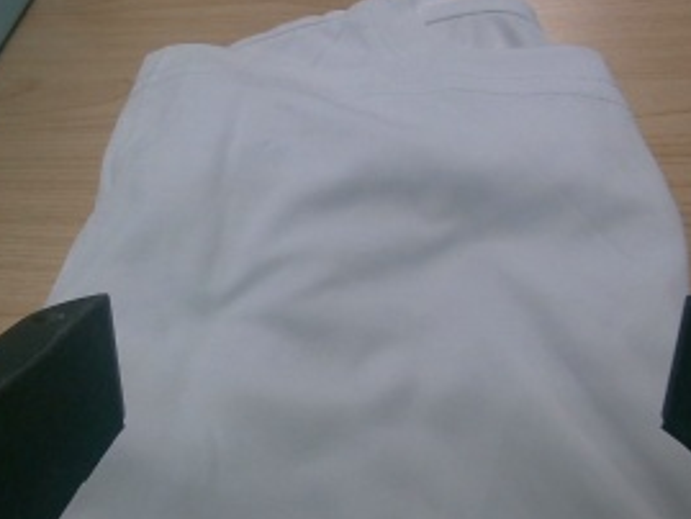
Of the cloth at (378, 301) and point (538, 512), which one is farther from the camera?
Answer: The cloth at (378, 301).
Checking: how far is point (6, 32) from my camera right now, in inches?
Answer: 9.3 inches.
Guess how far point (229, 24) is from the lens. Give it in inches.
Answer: 9.0 inches.
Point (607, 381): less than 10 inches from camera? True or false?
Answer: True.
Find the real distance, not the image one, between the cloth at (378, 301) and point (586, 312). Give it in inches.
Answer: 2.1 inches.
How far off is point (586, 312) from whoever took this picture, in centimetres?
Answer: 14.2 centimetres.
